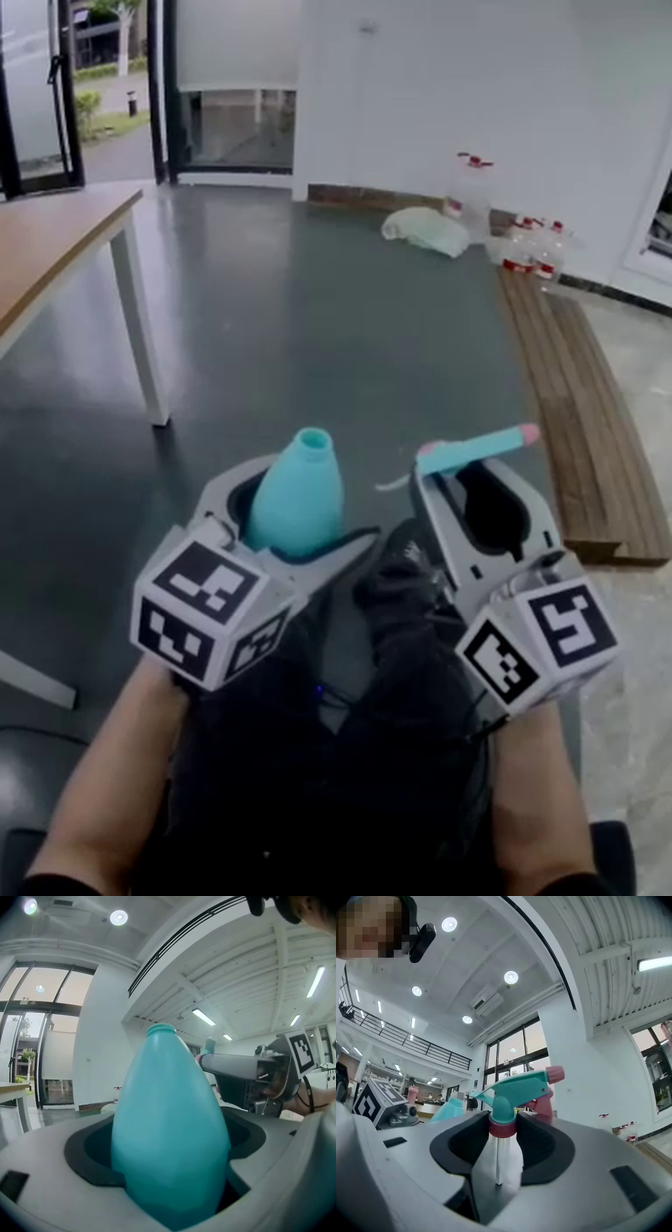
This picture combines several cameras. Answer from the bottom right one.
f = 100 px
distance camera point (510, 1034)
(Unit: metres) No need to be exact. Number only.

4.5

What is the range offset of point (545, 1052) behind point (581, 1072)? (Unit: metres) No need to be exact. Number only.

1.0

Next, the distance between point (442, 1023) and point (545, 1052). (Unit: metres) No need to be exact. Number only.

4.6

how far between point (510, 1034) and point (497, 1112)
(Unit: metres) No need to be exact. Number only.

4.7

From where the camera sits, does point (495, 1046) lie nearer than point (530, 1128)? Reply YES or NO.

NO

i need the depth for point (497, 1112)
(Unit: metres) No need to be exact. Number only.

0.1

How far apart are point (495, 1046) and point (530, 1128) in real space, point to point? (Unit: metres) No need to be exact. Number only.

5.2

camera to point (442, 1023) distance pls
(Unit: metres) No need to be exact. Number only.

4.0

